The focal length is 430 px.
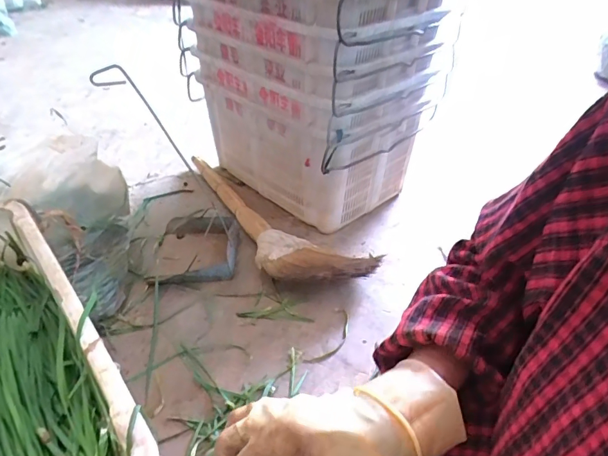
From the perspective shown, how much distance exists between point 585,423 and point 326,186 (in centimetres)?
95.0

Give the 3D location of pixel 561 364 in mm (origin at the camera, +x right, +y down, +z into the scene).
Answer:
(136, 72, 227)

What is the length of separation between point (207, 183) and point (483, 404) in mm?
1150

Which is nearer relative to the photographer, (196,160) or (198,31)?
(198,31)

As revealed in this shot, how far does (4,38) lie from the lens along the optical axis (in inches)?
90.25

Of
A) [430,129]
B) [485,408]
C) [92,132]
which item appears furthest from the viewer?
[92,132]

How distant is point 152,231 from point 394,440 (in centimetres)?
107.0

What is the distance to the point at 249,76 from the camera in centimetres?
108.4

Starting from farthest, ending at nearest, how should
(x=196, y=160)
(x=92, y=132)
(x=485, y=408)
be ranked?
1. (x=92, y=132)
2. (x=196, y=160)
3. (x=485, y=408)

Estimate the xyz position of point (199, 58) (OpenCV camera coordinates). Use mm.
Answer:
(-295, -479, 1215)

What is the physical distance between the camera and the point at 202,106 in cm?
133.6

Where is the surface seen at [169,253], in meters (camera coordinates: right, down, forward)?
(-0.371, 0.070, 1.185)

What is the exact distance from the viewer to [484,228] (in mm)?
350

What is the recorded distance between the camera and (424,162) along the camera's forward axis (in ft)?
4.30

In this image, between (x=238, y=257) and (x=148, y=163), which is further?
(x=148, y=163)

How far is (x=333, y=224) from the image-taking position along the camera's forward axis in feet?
4.05

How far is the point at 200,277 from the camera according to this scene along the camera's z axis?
41.64 inches

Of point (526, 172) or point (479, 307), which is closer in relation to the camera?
point (479, 307)

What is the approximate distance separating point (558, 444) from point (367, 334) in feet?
2.44

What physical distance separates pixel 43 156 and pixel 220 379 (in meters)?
0.69

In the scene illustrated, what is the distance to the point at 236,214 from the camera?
1251 millimetres

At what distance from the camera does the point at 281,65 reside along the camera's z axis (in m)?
0.98

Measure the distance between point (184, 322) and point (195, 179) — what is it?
0.52 metres
